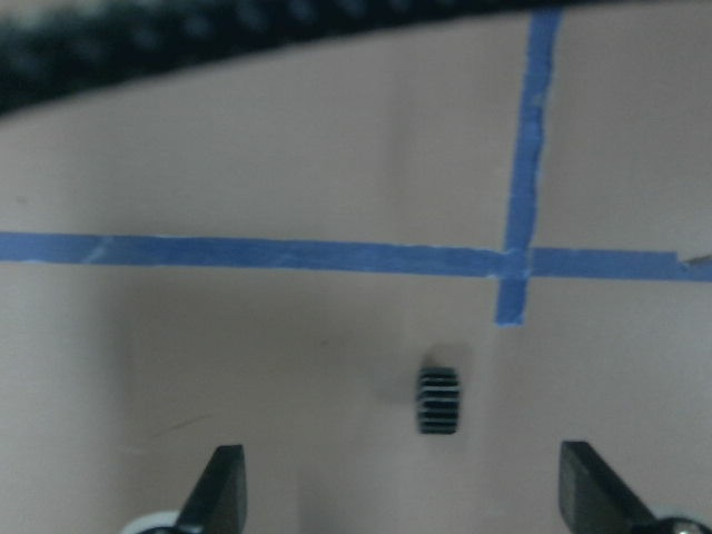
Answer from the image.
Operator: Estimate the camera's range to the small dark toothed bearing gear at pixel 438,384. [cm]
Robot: 17.3 cm from the camera.
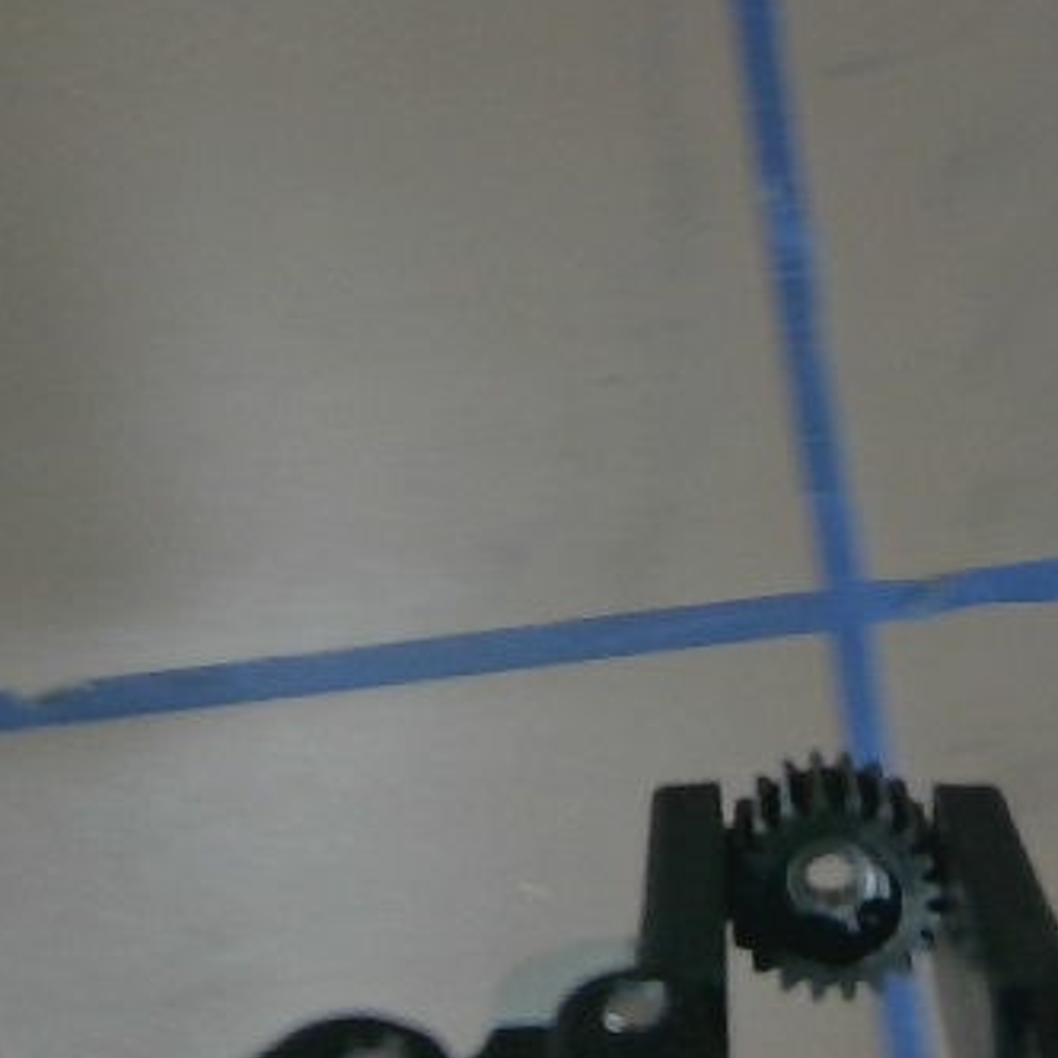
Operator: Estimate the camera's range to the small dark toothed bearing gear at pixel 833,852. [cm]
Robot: 13.8 cm from the camera.
